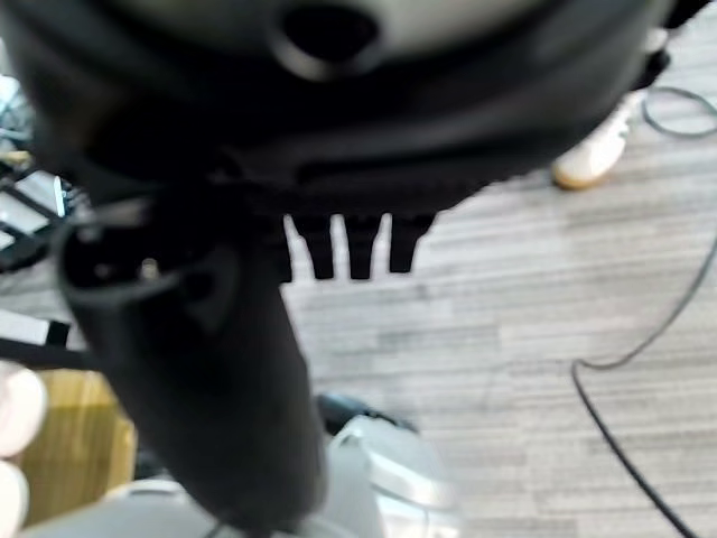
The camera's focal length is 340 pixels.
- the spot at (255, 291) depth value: 66 millimetres
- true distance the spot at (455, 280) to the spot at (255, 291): 575 millimetres
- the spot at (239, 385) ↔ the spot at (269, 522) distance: 63 millimetres
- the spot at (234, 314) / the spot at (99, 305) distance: 21 millimetres
